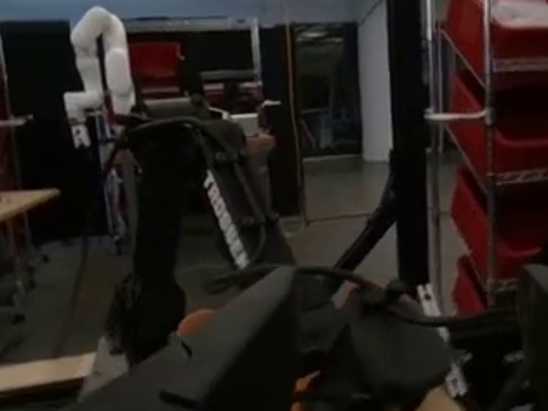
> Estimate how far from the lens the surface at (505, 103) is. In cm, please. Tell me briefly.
The surface at (505, 103) has a depth from the camera of 159.8 cm.
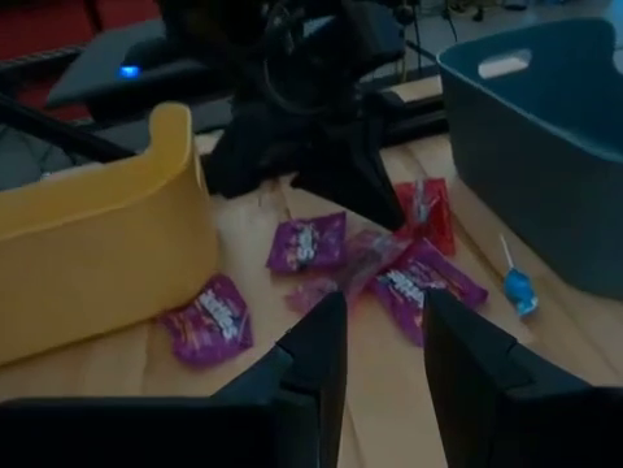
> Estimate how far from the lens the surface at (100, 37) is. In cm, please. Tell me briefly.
The surface at (100, 37) has a depth from the camera of 106.5 cm.
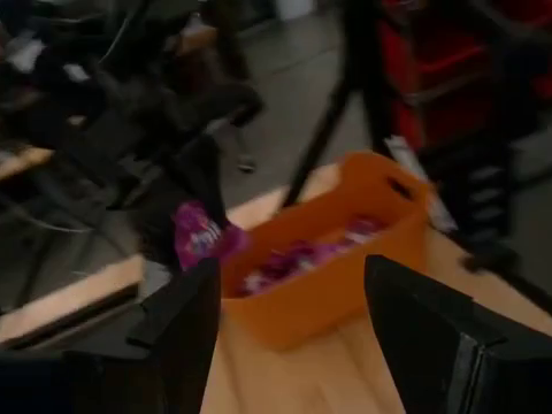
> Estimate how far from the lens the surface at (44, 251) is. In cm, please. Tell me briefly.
The surface at (44, 251) has a depth from the camera of 257.7 cm.
